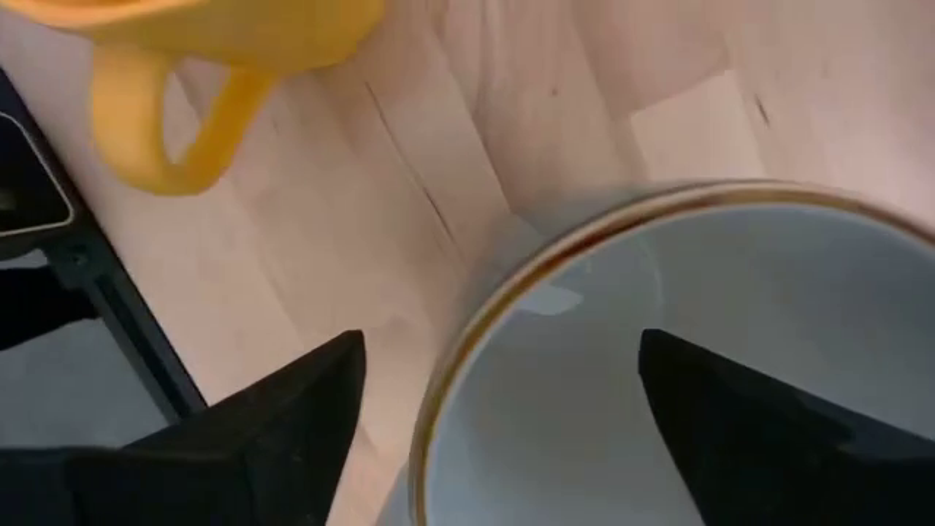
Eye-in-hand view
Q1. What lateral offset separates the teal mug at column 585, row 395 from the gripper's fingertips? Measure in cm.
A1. Maybe 3.6 centimeters right.

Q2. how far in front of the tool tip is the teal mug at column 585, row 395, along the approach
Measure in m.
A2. 0.057 meters in the pointing direction.

